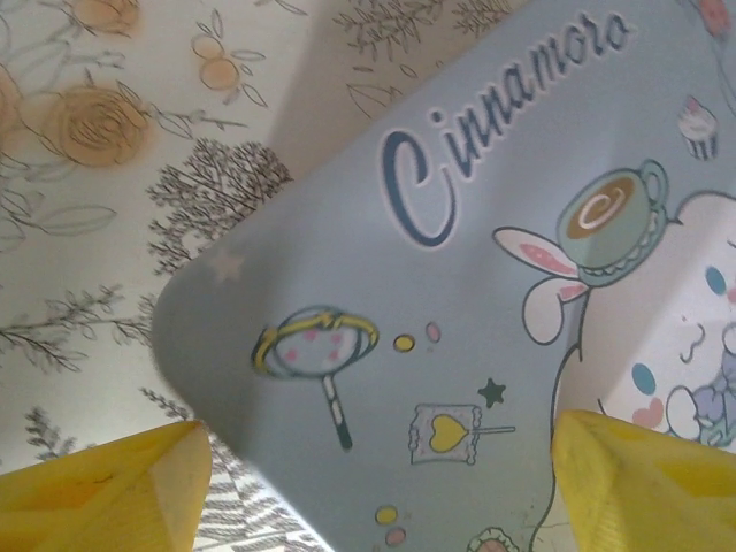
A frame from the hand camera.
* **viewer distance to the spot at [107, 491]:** 67 millimeters
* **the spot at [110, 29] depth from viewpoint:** 142 millimeters
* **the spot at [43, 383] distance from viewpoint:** 127 millimeters
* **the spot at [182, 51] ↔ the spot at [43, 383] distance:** 111 millimeters
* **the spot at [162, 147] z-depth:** 143 millimeters
